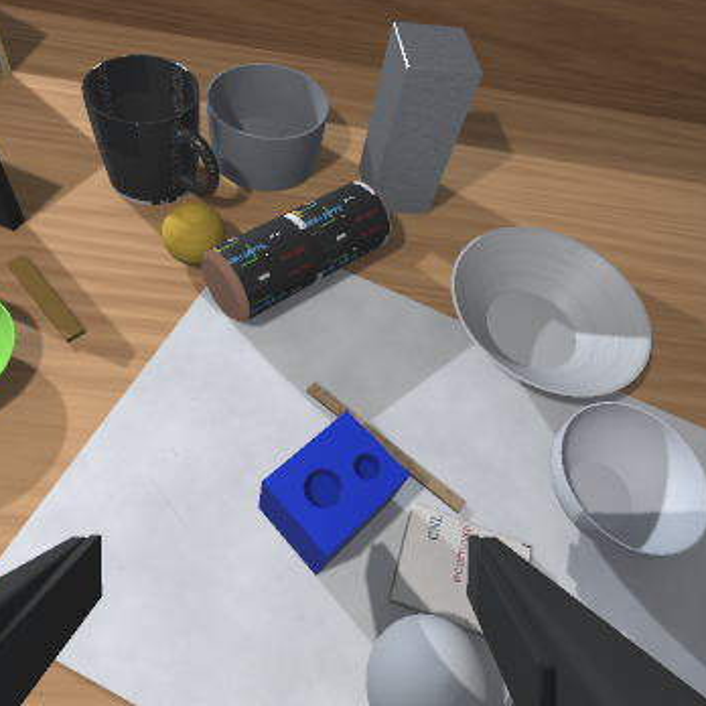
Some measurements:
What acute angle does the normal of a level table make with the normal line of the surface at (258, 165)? 87 degrees
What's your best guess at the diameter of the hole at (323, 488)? 2.0 cm
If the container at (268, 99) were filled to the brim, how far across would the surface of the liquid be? 9.3 cm
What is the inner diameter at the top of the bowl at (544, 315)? 13.9 cm
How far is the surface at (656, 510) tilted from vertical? 47 degrees
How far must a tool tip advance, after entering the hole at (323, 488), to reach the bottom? 1.0 cm
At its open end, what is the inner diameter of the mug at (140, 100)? 7.6 cm
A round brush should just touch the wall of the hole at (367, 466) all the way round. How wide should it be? 1.5 cm
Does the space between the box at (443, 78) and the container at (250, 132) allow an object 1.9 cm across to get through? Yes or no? yes
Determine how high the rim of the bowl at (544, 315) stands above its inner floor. 3.3 cm
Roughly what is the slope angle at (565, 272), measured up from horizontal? 42 degrees
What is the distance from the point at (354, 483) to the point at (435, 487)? 7.4 cm
